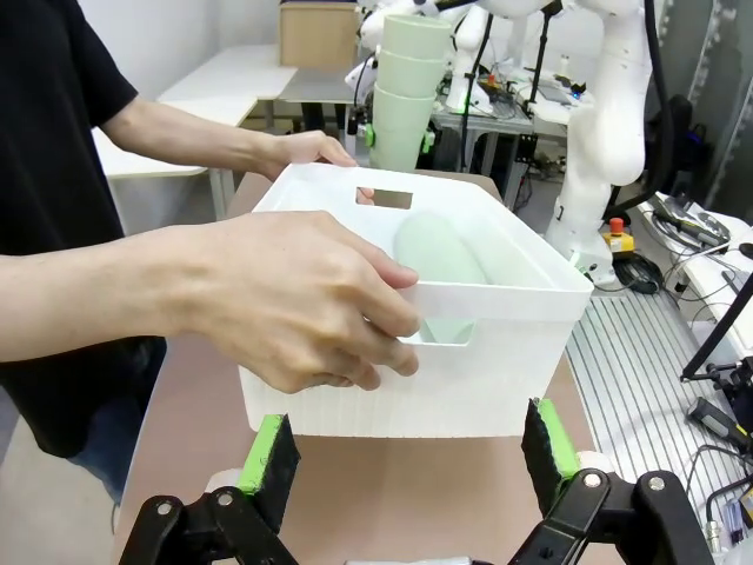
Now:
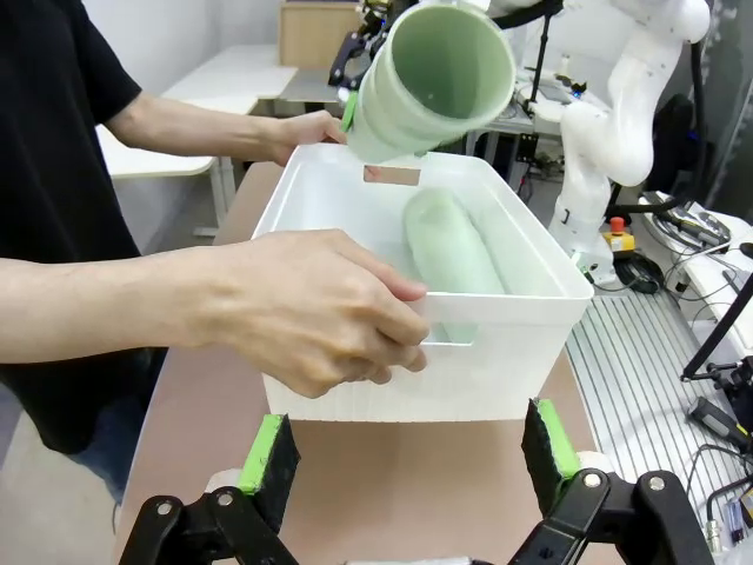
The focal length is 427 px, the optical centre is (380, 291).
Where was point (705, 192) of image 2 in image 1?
[704, 192]
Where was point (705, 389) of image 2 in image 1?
[704, 389]
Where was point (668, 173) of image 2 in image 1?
[668, 174]
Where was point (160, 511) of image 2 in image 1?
on the gripper
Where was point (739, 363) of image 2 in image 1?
[738, 363]
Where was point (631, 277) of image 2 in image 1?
[630, 277]
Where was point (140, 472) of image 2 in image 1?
[138, 473]
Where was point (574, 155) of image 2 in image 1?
[571, 155]
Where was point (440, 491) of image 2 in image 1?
[439, 492]
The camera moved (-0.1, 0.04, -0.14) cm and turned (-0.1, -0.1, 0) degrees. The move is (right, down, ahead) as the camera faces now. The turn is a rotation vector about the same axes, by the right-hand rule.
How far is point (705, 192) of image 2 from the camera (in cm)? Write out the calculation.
In image 1: (704, 192)
Lens distortion: too large to triangulate
Depth ≈ 259.9 cm
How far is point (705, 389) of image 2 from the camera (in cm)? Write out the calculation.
In image 1: (704, 389)
Lens distortion: too large to triangulate
Depth ≈ 73.7 cm
